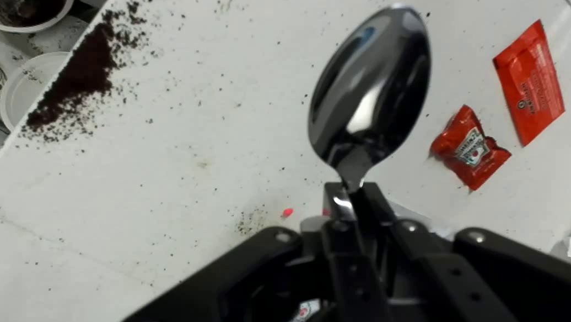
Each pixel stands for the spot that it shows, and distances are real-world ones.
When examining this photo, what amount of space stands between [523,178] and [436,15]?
0.17 meters

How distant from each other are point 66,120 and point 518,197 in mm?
340

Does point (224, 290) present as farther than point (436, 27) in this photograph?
No

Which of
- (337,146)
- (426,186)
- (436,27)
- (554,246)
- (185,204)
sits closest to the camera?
(337,146)

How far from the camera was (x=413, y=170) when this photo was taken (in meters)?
0.29

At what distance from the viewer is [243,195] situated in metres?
0.24

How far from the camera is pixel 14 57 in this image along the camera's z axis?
1.964 ft

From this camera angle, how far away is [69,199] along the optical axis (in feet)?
0.68

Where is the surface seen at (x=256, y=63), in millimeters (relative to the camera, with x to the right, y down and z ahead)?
(-16, -53, 223)

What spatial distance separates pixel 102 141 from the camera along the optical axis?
20.5cm

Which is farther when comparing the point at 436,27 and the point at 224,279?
the point at 436,27

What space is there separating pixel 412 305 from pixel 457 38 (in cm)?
22.3

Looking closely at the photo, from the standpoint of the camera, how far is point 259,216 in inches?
9.98

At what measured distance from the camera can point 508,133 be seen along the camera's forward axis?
0.32 meters

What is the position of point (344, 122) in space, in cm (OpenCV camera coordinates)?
(2.2, -1.4, 14.9)

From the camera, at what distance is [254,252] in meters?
0.11

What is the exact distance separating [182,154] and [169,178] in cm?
1.5

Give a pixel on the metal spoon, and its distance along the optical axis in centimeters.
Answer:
[369,91], 14.4 centimeters
